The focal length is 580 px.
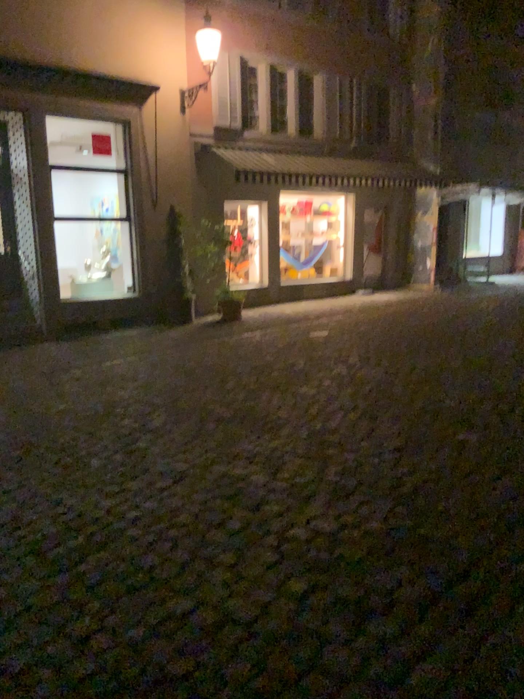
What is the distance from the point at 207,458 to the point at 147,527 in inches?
39.7

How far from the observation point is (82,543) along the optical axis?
308 cm

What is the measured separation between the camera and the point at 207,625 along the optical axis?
2.33 metres

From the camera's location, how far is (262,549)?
2.89m

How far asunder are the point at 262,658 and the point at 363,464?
75.3 inches

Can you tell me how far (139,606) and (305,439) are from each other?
86.3 inches

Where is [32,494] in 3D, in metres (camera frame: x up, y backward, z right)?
(-1.00, -3.78, -1.49)

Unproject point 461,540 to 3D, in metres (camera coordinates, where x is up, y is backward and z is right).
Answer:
(-0.96, -2.78, 0.96)

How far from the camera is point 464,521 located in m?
2.99

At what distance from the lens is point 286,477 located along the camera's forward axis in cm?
376

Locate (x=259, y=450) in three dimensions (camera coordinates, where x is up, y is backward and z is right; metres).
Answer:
(-0.81, -4.29, -0.01)

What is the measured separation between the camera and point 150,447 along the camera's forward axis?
14.7 ft

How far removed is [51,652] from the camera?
2215 millimetres

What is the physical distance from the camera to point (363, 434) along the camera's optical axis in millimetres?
4480

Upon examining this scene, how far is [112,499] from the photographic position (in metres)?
3.60

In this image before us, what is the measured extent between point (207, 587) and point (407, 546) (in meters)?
0.98
